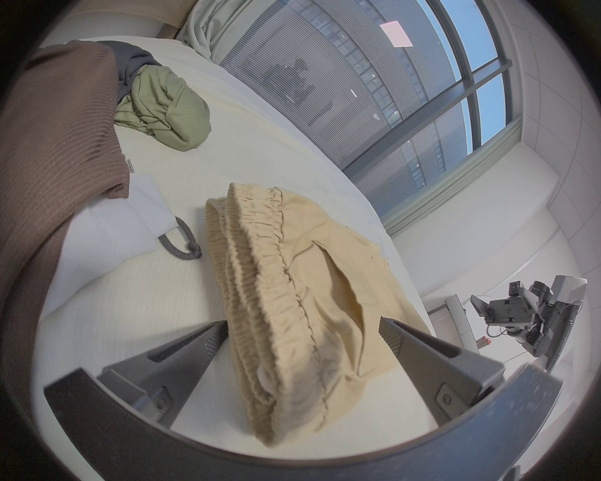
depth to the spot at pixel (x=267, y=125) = 36.7 cm
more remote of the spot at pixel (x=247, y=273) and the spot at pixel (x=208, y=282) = the spot at pixel (x=208, y=282)
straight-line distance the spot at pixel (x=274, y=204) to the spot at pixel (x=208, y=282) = 6.6 cm
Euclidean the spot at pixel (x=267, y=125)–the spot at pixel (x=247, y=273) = 43.8 cm
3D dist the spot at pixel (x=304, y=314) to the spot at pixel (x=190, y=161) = 16.9 cm
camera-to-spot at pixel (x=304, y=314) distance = 8.0 cm
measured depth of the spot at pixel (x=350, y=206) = 55.3 cm
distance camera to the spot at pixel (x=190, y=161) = 13.2 cm
